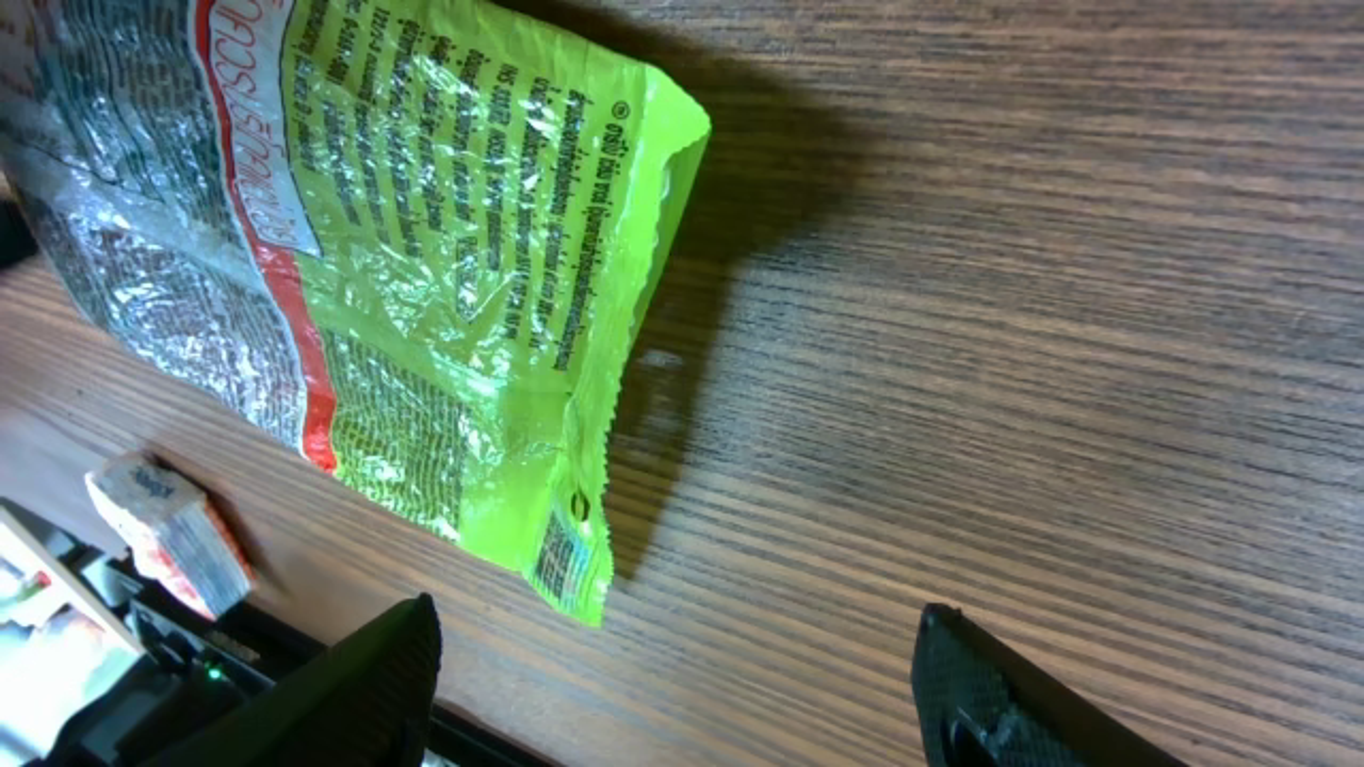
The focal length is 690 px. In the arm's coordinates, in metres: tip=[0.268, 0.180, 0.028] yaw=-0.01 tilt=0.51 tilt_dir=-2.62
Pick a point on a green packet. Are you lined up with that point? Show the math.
Green packet: pixel (352, 190)
Where the gripper would land: (777, 445)
Offset right in the picture ≈ -0.063 m
Offset up in the picture ≈ 0.044 m
Picture right, in the arm's axes = (cos(yaw), sin(yaw)) = (cos(-0.01), sin(-0.01)) = (1.000, -0.010)
Picture up, in the arm's axes = (-sin(yaw), cos(yaw)) = (0.010, 1.000)
Move = offset right × picture right + offset up × picture up = -0.063 × (1.000, -0.010) + 0.044 × (0.010, 1.000) = (-0.063, 0.045) m
New position = tip + move = (0.268, 0.180) + (-0.063, 0.045) = (0.205, 0.225) m
Length of the move = √((-0.063)² + 0.045²) = 0.077 m
Lined up (within 0.02 m)? 0.077 ≥ 0.02, so no
